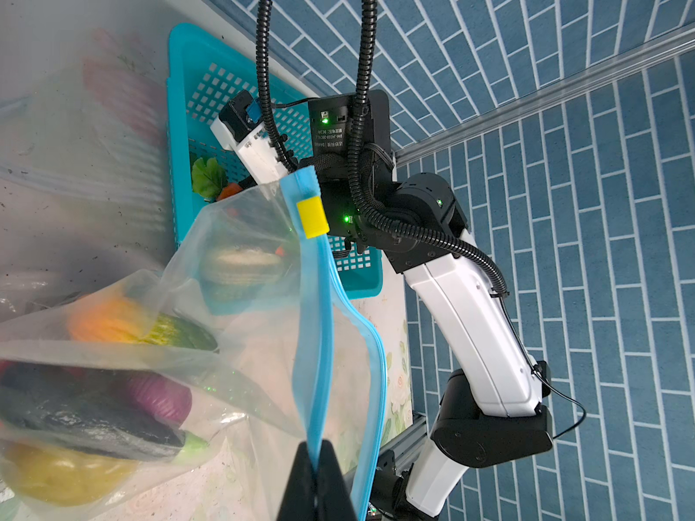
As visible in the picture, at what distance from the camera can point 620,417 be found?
2.078ft

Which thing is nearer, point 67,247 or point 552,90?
point 67,247

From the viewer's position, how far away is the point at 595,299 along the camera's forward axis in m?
0.678

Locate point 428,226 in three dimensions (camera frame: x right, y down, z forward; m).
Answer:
(0.068, -0.026, 0.269)

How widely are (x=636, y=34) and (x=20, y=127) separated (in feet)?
3.124

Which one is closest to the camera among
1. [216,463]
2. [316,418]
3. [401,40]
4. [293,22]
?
[316,418]

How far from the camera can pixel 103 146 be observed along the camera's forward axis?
0.290 m

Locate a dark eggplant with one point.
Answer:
(79, 415)

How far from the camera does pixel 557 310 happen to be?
710 millimetres

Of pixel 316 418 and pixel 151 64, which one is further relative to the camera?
pixel 151 64

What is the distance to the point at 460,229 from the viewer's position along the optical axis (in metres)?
0.305

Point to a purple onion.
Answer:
(164, 396)

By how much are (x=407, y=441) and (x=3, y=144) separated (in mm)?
859

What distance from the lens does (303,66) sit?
1.893ft

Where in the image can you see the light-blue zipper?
(316, 316)

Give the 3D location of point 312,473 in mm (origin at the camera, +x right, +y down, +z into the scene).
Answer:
(-10, 53, 73)

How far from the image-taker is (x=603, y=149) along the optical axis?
0.702m

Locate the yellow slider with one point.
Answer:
[311,217]

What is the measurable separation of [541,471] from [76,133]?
100.6cm

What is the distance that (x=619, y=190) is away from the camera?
680 millimetres

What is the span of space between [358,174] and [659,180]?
69.7cm
